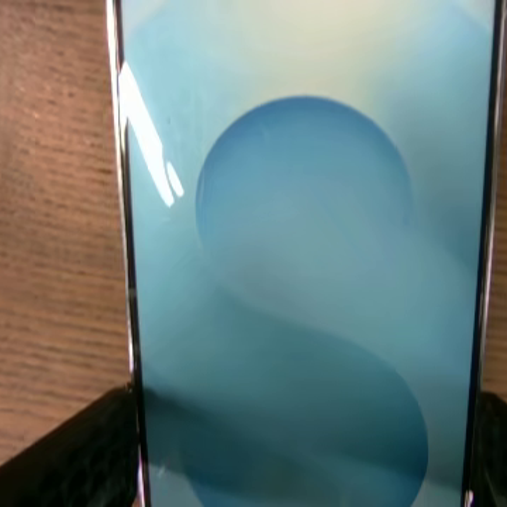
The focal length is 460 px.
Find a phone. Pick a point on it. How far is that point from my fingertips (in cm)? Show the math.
Where the fingertips would meet: pixel (302, 416), depth ≈ 9.5 cm
Phone: pixel (307, 107), depth ≈ 8.5 cm
Ahead = object depth - fingertip depth = 8.5 - 9.5 = -1.0 cm
Right of the fingertips ≈ 0.1 cm
Down from the fingertips ≈ -6.1 cm
Straight-line distance = √(ahead² + right² + down²) = √((-1.0)² + 0.1² + (-6.1)²) = 6.2 cm
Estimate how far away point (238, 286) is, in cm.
9.1
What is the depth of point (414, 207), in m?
0.087
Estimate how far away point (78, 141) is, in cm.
9.3
